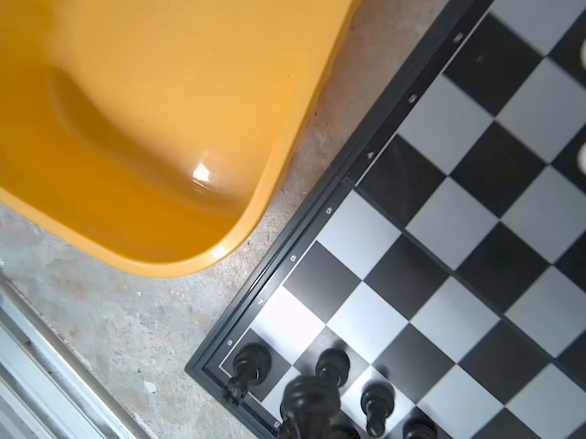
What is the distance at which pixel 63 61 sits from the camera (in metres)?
0.219

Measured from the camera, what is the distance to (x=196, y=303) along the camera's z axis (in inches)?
8.76

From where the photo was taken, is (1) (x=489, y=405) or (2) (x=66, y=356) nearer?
(1) (x=489, y=405)

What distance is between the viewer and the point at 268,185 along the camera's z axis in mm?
134

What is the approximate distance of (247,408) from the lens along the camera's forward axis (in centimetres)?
19.9

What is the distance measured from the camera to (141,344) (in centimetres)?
23.5

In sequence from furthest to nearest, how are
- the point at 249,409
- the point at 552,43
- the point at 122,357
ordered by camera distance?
1. the point at 122,357
2. the point at 249,409
3. the point at 552,43

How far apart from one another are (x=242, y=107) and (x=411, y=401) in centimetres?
15.7

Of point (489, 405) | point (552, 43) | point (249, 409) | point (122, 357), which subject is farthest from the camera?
point (122, 357)

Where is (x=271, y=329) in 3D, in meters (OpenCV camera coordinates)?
(-0.011, 0.051, 0.191)

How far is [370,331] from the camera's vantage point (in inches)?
7.03

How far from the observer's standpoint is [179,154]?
0.211 m

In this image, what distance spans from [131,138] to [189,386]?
137 millimetres

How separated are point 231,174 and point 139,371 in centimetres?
12.9

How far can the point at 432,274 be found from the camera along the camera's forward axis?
16.9 cm

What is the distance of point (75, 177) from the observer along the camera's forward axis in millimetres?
195

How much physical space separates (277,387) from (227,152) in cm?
11.5

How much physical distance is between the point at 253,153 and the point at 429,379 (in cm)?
13.3

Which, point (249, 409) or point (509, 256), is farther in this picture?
point (249, 409)

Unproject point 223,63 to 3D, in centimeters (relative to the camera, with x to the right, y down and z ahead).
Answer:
(-3.4, -7.2, 19.8)

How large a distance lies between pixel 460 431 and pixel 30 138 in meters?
0.245

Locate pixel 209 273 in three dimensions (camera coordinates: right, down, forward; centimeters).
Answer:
(-4.6, 2.9, 21.8)

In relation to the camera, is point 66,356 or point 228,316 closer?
point 228,316
